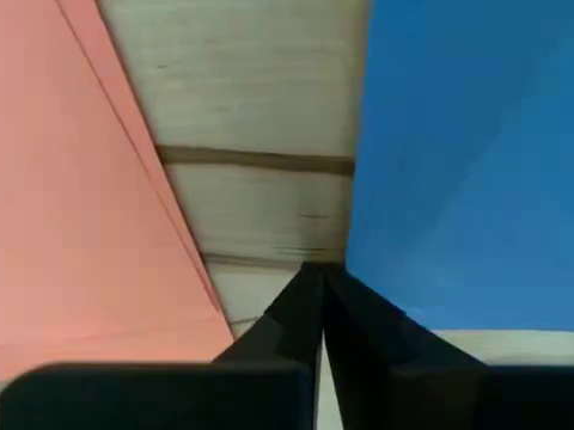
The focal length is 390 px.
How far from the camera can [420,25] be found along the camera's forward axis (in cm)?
7.4

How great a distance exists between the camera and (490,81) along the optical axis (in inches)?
3.08

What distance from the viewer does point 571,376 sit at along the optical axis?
0.110 ft

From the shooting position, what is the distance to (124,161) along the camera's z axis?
0.10 meters

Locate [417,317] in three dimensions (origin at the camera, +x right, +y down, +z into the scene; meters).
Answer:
(0.039, 0.031, 0.116)

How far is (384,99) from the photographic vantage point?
8.2 cm

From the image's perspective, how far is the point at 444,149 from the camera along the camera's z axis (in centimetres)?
8.7

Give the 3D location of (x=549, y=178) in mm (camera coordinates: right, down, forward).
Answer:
(61, -8, 88)

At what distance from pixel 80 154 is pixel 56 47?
2.5 cm

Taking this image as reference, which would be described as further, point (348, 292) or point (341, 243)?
point (341, 243)

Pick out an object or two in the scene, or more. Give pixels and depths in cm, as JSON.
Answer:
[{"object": "blue sheet", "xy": [507, 155], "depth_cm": 8.6}, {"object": "bare wood strip", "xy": [256, 204], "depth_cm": 10.0}]

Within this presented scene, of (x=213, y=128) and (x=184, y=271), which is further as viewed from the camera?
(x=184, y=271)

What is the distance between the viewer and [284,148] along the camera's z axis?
0.09 metres

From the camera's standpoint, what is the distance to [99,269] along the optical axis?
0.12 m

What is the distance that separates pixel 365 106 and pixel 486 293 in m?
0.07

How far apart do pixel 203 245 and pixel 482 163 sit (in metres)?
0.07

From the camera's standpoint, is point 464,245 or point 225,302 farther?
point 225,302

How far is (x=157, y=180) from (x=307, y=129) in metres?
0.04
